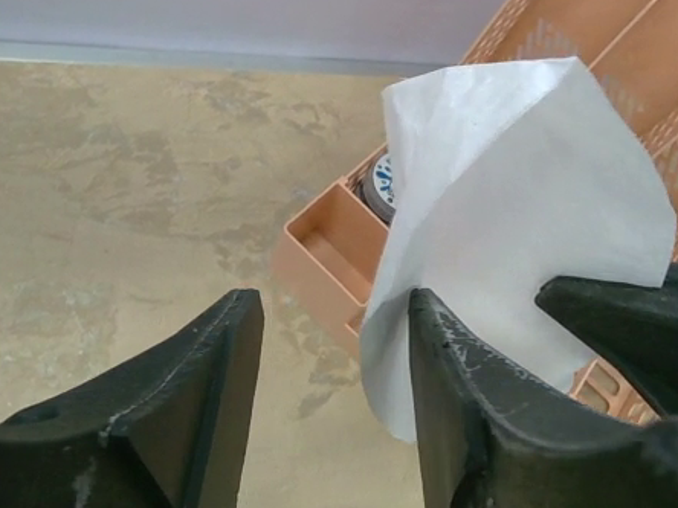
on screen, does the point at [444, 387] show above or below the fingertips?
below
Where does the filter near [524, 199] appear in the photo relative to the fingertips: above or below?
above
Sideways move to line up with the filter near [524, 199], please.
46 mm to the right
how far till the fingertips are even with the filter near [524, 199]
12 mm
